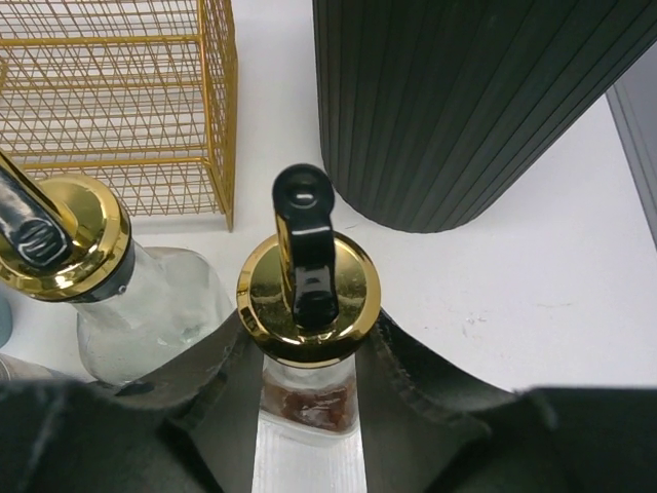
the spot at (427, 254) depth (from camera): 15.9 in
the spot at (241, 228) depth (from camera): 15.9 in
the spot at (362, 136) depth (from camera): 12.2 in
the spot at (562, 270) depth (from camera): 15.9 in
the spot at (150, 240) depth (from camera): 15.5 in
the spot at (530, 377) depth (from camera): 14.3 in
